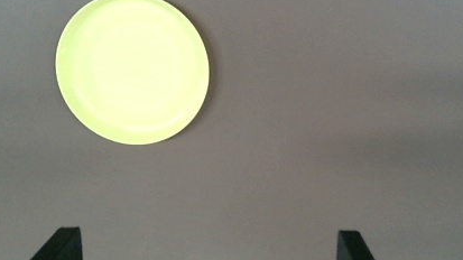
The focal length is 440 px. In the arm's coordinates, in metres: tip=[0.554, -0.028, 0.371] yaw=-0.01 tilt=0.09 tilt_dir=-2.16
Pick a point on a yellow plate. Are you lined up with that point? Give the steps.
Yellow plate: at (131, 56)
Going straight down, the gripper lands at: (245, 75)
Offset right in the image: about -0.137 m
Offset up in the image: about 0.025 m
Image right, in the arm's axes = (cos(yaw), sin(yaw)) = (cos(-0.01), sin(-0.01)) = (1.000, -0.010)
Image up, in the arm's axes = (-sin(yaw), cos(yaw)) = (0.010, 1.000)
Move = offset right * image right + offset up * image up = -0.137 * (1.000, -0.010) + 0.025 * (0.010, 1.000) = (-0.137, 0.026) m
Target = tip + move = (0.554, -0.028) + (-0.137, 0.026) = (0.417, -0.002) m
Length of the move = sqrt((-0.137)^2 + 0.026^2) = 0.139 m
Lined up (within 0.02 m)? 0.139 >= 0.02, so no
